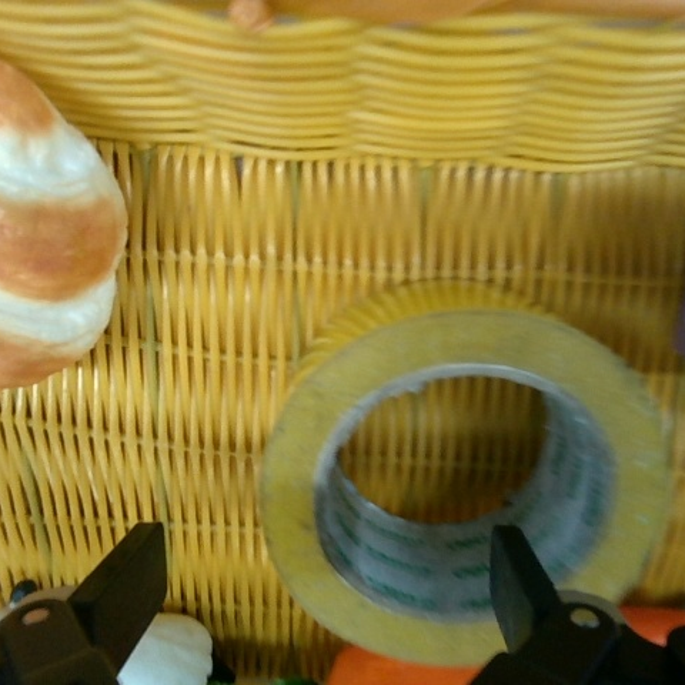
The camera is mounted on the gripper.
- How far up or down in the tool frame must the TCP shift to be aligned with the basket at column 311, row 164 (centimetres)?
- 12 centimetres up
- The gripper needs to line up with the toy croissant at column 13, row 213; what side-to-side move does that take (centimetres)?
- 7 centimetres to the left
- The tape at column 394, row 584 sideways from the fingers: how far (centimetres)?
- 2 centimetres to the right
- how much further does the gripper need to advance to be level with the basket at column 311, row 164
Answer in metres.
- approximately 0.02 metres
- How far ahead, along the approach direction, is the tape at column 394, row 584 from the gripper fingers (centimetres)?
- approximately 1 centimetre
